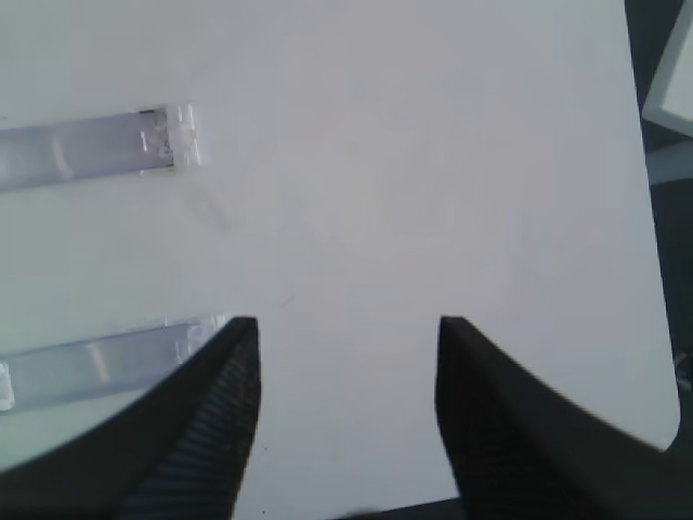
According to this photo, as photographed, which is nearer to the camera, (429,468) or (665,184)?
(429,468)

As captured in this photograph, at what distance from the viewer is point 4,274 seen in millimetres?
305

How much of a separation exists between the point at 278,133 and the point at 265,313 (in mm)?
108

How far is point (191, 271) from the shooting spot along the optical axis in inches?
12.36

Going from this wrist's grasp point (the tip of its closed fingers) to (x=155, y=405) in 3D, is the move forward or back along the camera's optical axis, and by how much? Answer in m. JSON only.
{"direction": "back", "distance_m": 0.042}

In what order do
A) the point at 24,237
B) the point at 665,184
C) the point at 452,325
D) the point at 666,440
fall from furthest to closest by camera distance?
the point at 665,184 → the point at 666,440 → the point at 24,237 → the point at 452,325

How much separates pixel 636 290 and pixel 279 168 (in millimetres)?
236

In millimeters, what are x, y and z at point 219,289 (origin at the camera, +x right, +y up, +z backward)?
(-78, -28, -315)

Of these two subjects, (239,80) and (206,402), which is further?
(239,80)

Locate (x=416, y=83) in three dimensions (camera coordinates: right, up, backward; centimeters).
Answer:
(4.1, 9.7, -32.3)

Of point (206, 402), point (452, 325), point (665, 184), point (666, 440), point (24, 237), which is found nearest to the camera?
point (206, 402)

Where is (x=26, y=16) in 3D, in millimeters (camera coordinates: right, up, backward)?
(-185, 130, -304)

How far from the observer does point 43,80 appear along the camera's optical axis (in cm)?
30.5

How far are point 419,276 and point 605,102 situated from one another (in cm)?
15.9

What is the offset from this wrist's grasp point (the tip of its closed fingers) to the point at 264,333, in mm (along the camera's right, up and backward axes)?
(-51, -29, -195)

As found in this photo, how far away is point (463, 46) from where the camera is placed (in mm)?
324

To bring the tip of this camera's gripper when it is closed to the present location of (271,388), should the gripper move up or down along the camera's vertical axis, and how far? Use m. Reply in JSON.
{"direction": "down", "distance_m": 0.062}

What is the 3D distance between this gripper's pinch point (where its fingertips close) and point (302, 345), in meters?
0.202

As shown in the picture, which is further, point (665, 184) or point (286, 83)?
point (665, 184)

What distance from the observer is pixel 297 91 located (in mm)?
317

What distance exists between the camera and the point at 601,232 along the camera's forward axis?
0.334 metres

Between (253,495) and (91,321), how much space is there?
14.0 centimetres

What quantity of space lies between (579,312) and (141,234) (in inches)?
10.71

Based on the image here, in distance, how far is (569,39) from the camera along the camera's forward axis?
328 mm

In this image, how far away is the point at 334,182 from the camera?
0.320 meters

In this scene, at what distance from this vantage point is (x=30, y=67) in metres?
0.305

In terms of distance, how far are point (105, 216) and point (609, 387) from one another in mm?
325
